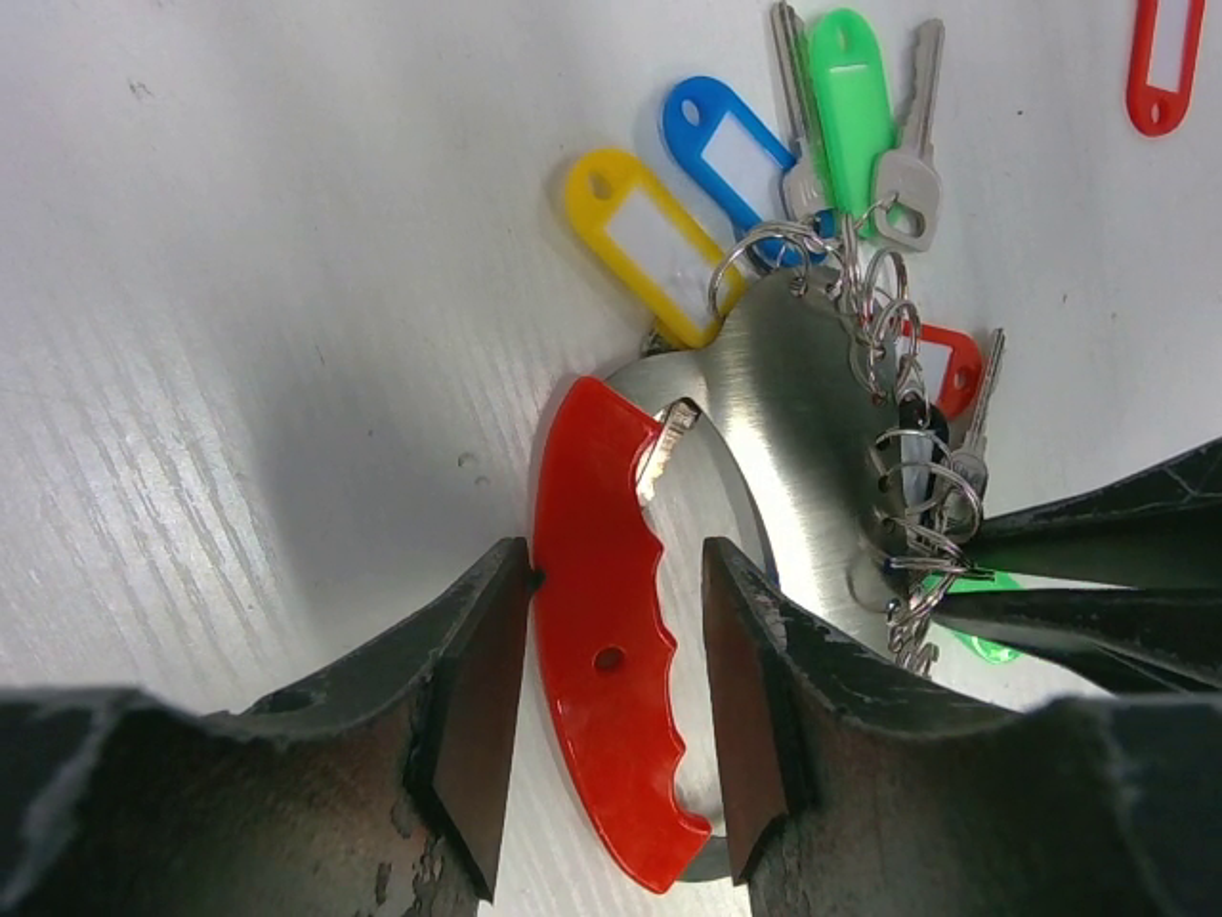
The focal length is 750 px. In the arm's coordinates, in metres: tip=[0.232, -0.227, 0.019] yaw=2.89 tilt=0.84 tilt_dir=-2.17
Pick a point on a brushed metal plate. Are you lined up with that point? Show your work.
Brushed metal plate: at (812, 461)
Spot straight below the gripper: (605, 550)
Error right in the image ~ 0.047 m
Error up in the image ~ 0.016 m
Image right, in the arm's axes = (cos(yaw), sin(yaw)) = (cos(2.89), sin(2.89)) = (-0.969, 0.249)
Image up, in the arm's axes = (-sin(yaw), cos(yaw)) = (-0.249, -0.969)
Move = error right * image right + error up * image up = 0.047 * (-0.969, 0.249) + 0.016 * (-0.249, -0.969) = (-0.050, -0.004) m
Goal = tip + move = (0.232, -0.227) + (-0.050, -0.004) = (0.182, -0.231) m
Distance to move = sqrt((-0.050)**2 + (-0.004)**2) = 0.050 m
Lined up (within 0.02 m)? 0.050 >= 0.02, so no
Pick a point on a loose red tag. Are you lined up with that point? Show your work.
Loose red tag: at (1163, 65)
Spot straight below the gripper: (605, 550)
Error right in the image ~ 0.158 m
Error up in the image ~ 0.116 m
Image right, in the arm's axes = (cos(yaw), sin(yaw)) = (cos(2.89), sin(2.89)) = (-0.969, 0.249)
Image up, in the arm's axes = (-sin(yaw), cos(yaw)) = (-0.249, -0.969)
Move = error right * image right + error up * image up = 0.158 * (-0.969, 0.249) + 0.116 * (-0.249, -0.969) = (-0.182, -0.073) m
Goal = tip + move = (0.232, -0.227) + (-0.182, -0.073) = (0.050, -0.300) m
Distance to move = sqrt((-0.182)**2 + (-0.073)**2) = 0.196 m
Lined up (within 0.02 m)? 0.196 >= 0.02, so no
